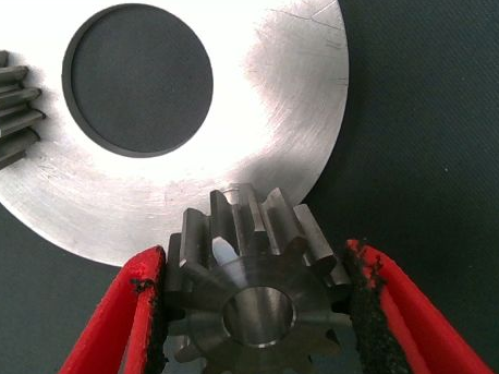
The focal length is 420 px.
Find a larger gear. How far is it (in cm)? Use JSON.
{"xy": [256, 278], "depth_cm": 8.4}
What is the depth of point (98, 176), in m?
0.147
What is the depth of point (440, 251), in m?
0.153
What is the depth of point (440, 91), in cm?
14.1
